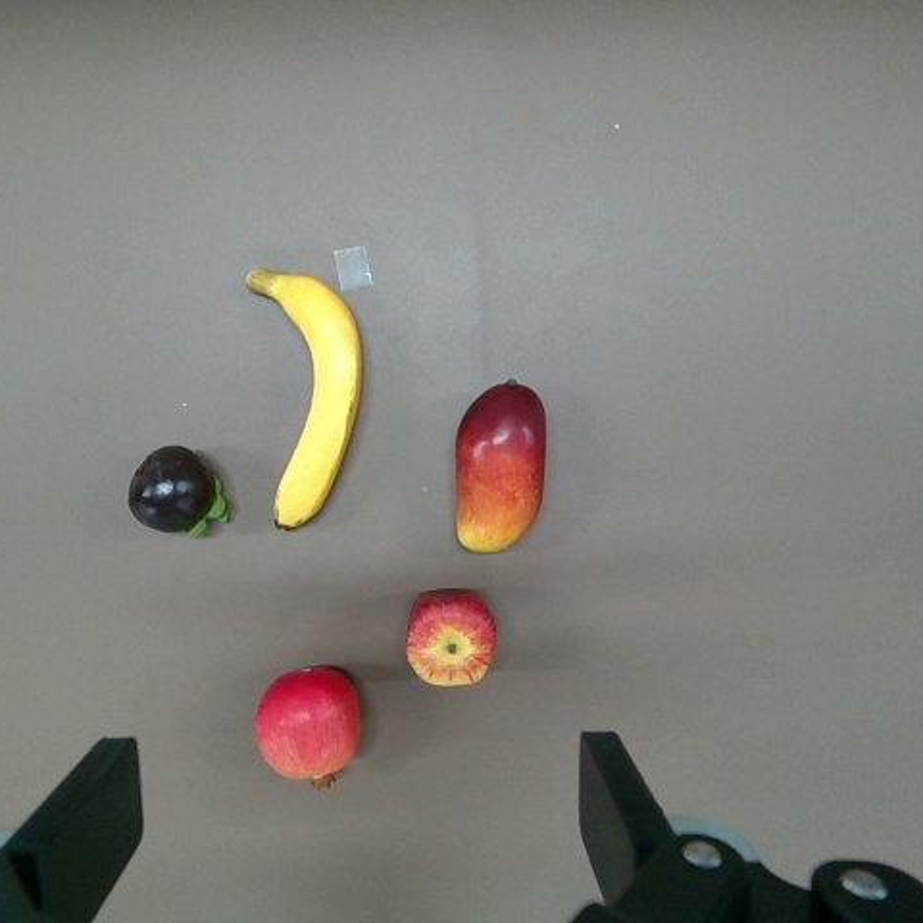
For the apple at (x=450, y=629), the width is 0.06m.
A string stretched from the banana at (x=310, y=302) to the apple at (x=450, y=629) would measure 0.25m.
